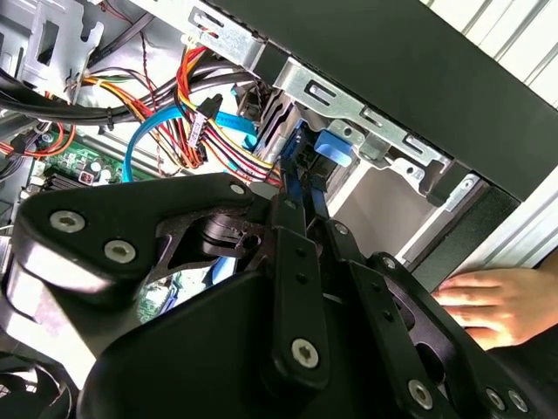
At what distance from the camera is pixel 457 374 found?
0.086 m

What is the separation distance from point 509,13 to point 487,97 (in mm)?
214

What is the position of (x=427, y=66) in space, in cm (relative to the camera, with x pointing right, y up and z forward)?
(5.5, 5.2, 12.6)

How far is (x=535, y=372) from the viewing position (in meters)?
0.514

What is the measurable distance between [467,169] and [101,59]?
26.8cm

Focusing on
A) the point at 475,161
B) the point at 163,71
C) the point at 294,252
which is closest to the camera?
the point at 294,252

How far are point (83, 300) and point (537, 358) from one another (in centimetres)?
66.0

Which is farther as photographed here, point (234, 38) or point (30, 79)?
point (30, 79)

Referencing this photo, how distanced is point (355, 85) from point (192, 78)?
0.438 feet

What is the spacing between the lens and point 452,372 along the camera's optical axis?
87 millimetres

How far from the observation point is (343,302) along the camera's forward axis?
9.3 cm

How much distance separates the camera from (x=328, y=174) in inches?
6.51

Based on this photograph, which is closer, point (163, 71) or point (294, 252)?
point (294, 252)

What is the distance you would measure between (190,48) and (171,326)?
19.1 centimetres

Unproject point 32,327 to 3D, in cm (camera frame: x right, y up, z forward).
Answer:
(-5.3, -2.6, 7.3)

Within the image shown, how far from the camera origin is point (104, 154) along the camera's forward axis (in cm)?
30.0

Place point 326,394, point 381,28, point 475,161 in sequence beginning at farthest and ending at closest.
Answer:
1. point 475,161
2. point 381,28
3. point 326,394

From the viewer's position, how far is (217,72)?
223mm

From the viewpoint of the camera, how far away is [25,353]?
34.8 cm

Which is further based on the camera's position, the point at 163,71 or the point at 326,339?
the point at 163,71

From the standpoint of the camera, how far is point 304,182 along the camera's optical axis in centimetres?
15.8

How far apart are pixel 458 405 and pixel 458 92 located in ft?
0.351

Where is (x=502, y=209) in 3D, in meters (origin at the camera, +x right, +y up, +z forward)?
(0.103, -0.001, 0.156)
